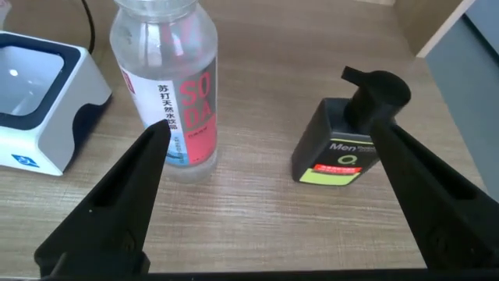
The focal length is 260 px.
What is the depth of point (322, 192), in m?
0.263
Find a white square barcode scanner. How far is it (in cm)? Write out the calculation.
Location: (54, 88)
Edges: (34, 171), (59, 43)
Apparent size = sqrt((59 - 34)**2 + (171 - 43)**2) = 130 px
Actual size ~ 12.3 cm
Depth = focal length * actual size / apparent size = 260 * 12.3 / 130 = 24.6 cm
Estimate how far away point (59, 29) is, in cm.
33.1
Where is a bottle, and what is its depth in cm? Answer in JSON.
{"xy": [164, 30], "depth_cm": 12.3}
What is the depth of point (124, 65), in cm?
13.2
